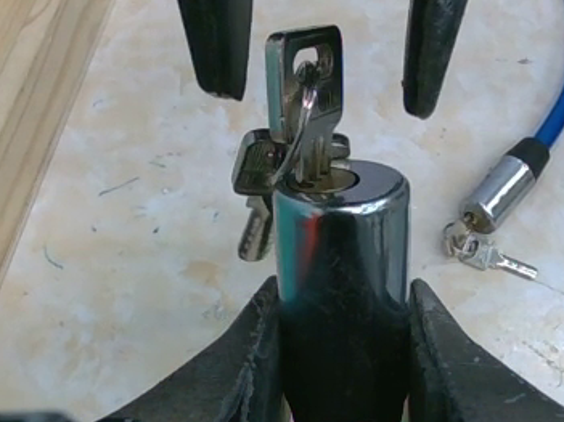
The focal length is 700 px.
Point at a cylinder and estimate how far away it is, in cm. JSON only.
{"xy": [339, 225], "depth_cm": 10.0}
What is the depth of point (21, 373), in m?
0.350
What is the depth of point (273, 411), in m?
0.101
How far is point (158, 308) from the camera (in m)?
0.366
